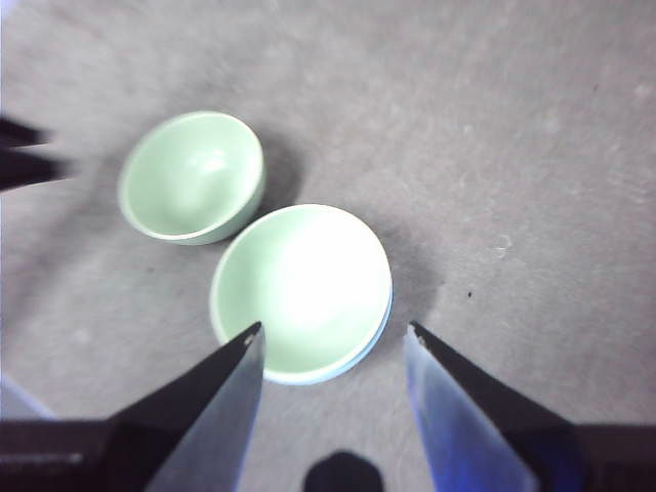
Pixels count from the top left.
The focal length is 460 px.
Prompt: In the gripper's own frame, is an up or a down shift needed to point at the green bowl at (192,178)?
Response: down

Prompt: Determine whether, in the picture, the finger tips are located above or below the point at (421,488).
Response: above

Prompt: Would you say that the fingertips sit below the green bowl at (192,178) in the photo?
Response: yes

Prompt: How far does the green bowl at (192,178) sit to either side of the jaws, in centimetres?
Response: left 14.6

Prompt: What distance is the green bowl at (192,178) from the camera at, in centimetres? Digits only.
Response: 47.3

